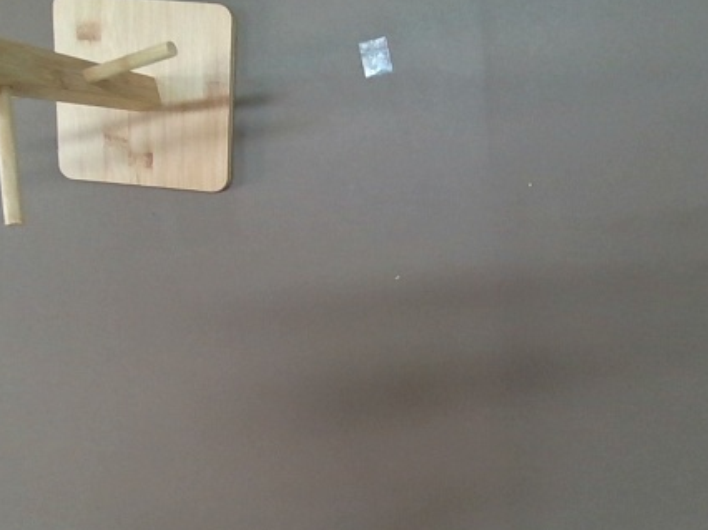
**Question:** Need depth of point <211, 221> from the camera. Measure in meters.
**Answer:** 0.616 m.

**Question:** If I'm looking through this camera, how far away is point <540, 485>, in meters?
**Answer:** 0.623 m.

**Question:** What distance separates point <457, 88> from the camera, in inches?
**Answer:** 22.5 in.

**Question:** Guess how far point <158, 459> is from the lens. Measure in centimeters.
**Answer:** 66.5 cm.

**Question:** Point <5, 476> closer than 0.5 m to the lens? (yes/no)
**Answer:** No.

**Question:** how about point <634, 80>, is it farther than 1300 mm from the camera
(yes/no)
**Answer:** No.

